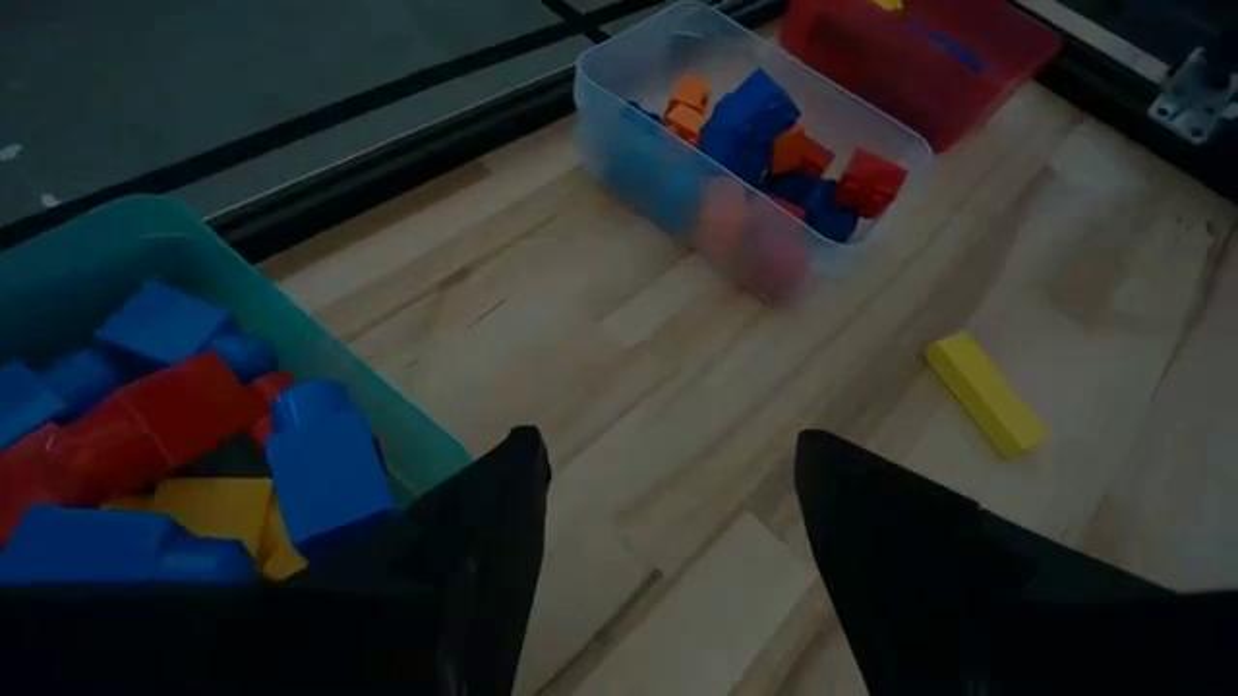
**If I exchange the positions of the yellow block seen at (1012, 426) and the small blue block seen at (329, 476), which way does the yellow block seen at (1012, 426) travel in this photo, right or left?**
left

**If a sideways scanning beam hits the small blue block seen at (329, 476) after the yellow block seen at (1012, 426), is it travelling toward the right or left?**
left

